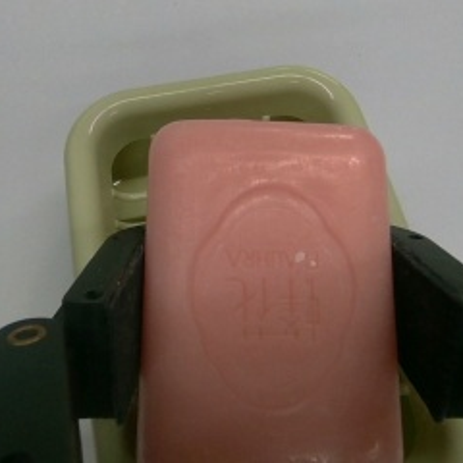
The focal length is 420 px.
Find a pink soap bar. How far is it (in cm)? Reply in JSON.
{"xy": [271, 350], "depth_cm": 7.7}
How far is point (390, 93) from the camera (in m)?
0.162
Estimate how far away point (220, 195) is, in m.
0.081
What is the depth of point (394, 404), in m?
0.078
